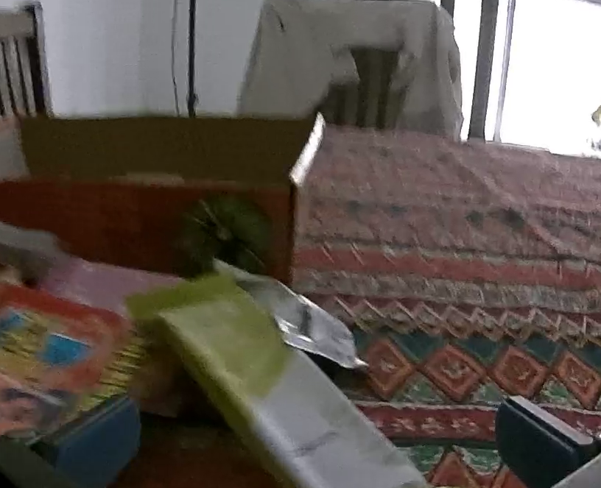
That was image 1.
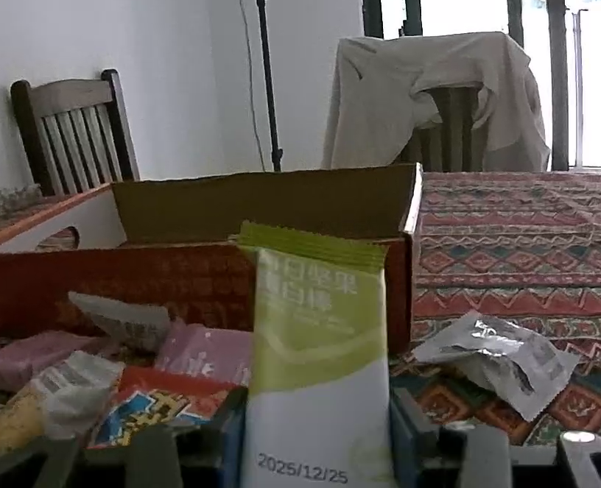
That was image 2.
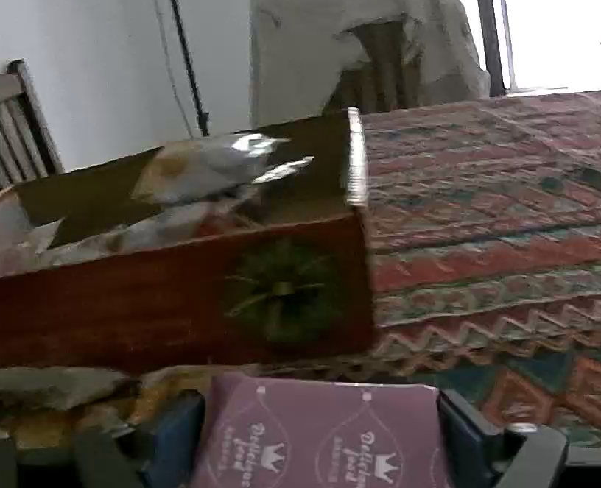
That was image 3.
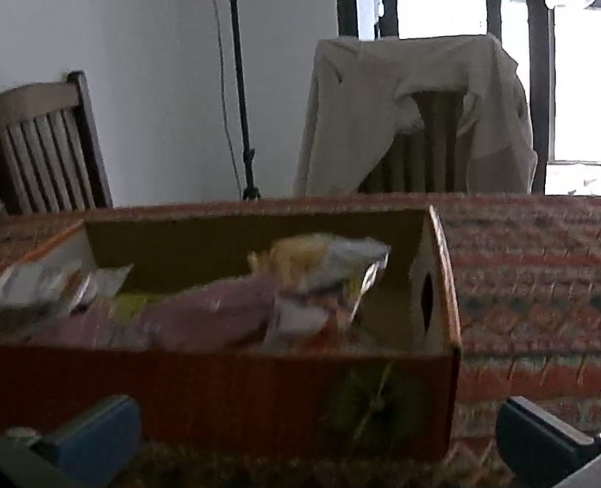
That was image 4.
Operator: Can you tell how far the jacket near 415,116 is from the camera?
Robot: Somewhere near 121 cm.
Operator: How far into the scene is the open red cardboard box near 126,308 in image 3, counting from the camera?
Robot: The camera is 25 cm from the open red cardboard box near 126,308 in image 3.
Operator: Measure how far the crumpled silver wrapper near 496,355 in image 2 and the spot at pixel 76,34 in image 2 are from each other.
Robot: That's roughly 130 cm.
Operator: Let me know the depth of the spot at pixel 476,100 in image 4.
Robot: About 115 cm from the camera.
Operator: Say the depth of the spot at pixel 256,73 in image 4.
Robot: 194 cm.
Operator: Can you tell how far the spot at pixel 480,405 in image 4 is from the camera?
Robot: It's about 31 cm away.
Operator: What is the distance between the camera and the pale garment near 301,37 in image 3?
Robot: Somewhere near 119 cm.
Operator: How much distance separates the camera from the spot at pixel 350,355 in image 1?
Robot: Its depth is about 26 cm.
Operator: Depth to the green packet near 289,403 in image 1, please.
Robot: Around 19 cm.
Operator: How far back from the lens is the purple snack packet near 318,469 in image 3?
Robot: Maybe 11 cm.
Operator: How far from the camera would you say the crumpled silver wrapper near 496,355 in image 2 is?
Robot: 26 cm from the camera.
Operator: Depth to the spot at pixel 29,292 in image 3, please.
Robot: Somewhere near 25 cm.
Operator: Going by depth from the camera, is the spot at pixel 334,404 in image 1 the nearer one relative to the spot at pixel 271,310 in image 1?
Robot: Yes.
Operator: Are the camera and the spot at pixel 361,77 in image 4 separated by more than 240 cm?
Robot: No.
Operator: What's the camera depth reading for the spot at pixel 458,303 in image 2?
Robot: 37 cm.
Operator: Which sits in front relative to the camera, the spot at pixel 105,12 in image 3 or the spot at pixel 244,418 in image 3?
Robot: That would be the spot at pixel 244,418 in image 3.
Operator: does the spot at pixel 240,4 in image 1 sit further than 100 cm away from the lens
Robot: Yes.
